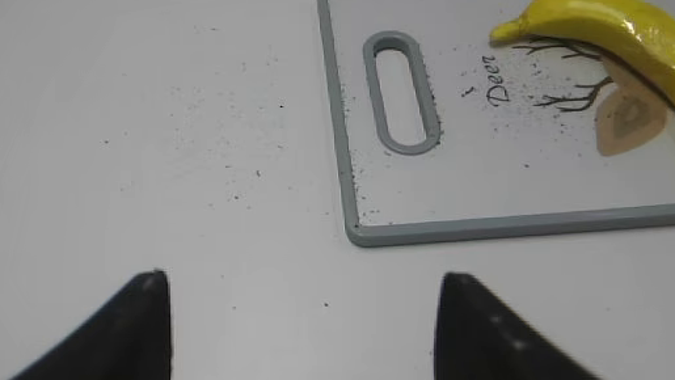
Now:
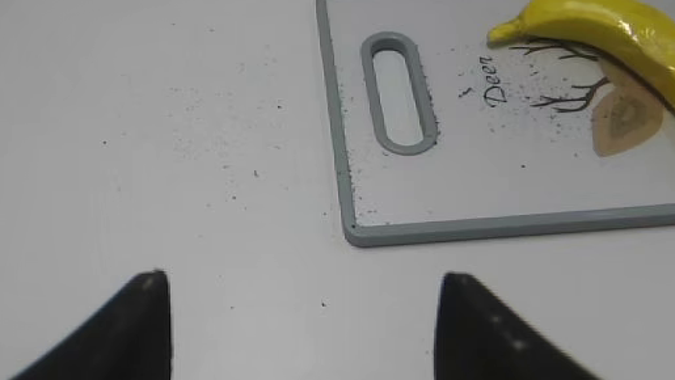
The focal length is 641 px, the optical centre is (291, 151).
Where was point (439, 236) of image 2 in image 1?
[442, 236]
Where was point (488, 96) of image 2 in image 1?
[491, 95]
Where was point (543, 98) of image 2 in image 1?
[546, 98]
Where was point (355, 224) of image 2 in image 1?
[358, 224]
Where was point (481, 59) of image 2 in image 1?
[484, 58]
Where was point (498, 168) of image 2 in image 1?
[501, 168]
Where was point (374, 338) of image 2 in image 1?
[377, 338]
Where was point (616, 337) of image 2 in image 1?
[620, 337]
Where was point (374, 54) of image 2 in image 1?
[376, 53]
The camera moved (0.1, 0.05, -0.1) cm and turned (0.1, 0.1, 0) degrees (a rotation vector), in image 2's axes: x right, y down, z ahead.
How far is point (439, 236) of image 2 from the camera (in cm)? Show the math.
Same point in image 1: (442, 236)
Lens distortion: small
Without the rotation = (442, 236) rotated by (-0.1, -0.1, 0) degrees = (441, 237)
Disparity in x = 441 - 439 = 2 px, too small to triangulate
Estimated depth ≈ 37.0 cm
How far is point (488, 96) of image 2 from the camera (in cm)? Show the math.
Same point in image 1: (491, 95)
Lens distortion: small
Without the rotation = (491, 95) rotated by (-0.1, -0.1, 0) degrees = (490, 96)
Disparity in x = 490 - 488 = 2 px, too small to triangulate
Estimated depth ≈ 43.0 cm
